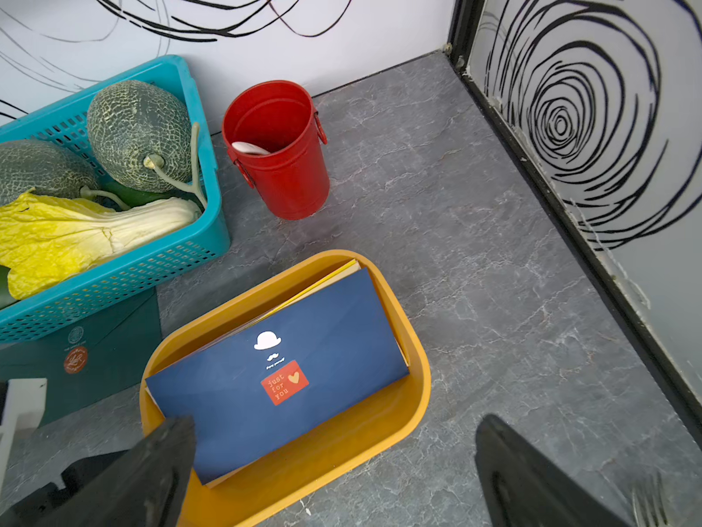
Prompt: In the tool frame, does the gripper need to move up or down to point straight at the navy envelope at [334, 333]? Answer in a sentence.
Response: Shift down.

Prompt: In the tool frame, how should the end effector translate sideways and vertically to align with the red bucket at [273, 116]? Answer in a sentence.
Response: Move 7.4 cm to the left and 7.6 cm up.

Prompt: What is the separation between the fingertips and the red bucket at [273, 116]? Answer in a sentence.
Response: It measures 33.4 cm.

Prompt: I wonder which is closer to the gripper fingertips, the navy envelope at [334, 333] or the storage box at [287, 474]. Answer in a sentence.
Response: I'd say the navy envelope.

